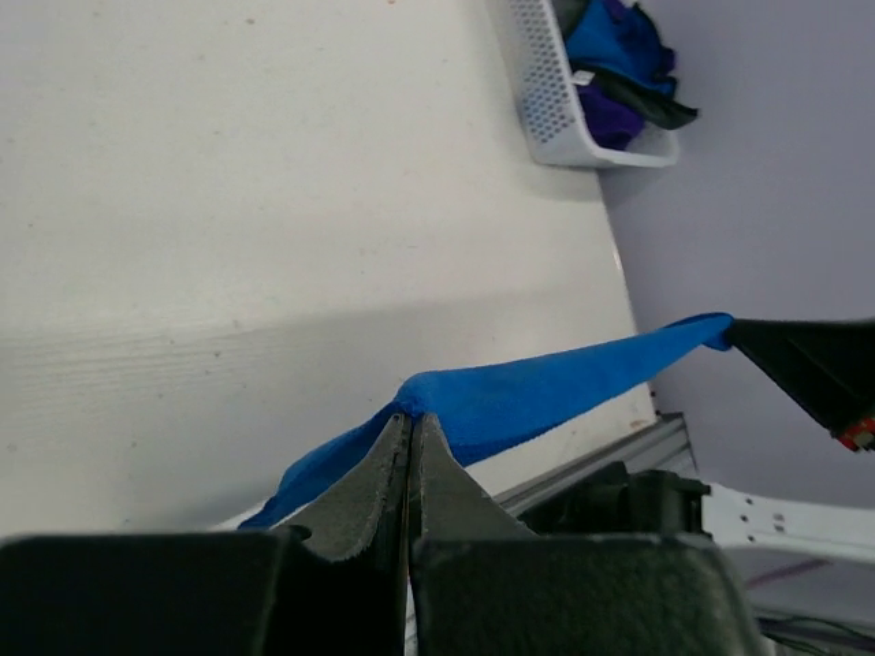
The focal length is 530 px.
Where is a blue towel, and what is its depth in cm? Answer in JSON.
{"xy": [496, 406], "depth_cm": 16.9}
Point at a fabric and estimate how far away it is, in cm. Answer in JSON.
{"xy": [615, 123], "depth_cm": 72.5}
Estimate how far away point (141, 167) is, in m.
0.397
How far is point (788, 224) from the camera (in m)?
0.708
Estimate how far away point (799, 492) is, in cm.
74.0
